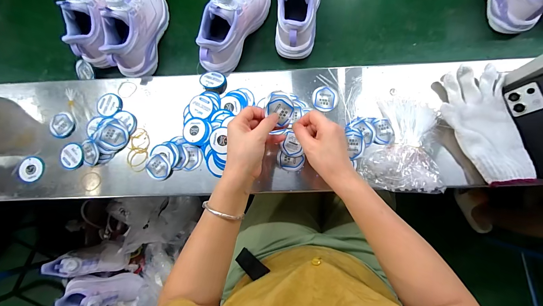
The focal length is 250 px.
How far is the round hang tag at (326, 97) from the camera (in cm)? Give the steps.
Edge pixels: (311, 99), (338, 99)
Physical size ≈ 5.1 cm
Apparent size = 338 - 311 = 27 px
Distance from the camera = focal length · physical size / apparent size = 250 · 5.1 / 27 = 47.2 cm
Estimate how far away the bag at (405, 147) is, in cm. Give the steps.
Edge pixels: (400, 97), (400, 191)
Physical size ≈ 16.3 cm
Apparent size = 191 - 97 = 94 px
Distance from the camera = focal length · physical size / apparent size = 250 · 16.3 / 94 = 43.4 cm
